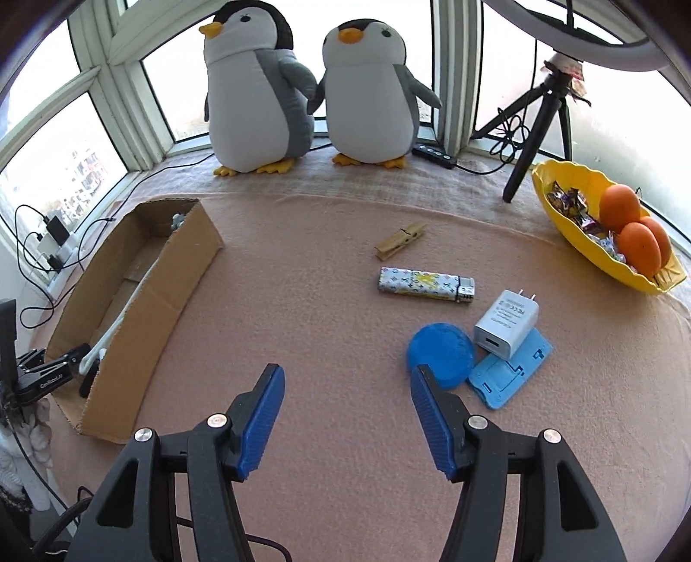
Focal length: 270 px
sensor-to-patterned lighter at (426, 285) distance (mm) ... 212
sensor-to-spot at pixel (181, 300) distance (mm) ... 231
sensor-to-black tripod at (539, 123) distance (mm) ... 198
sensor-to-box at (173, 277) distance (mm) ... 214
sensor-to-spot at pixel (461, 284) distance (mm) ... 210
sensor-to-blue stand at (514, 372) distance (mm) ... 168
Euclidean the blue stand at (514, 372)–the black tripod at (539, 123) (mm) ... 281
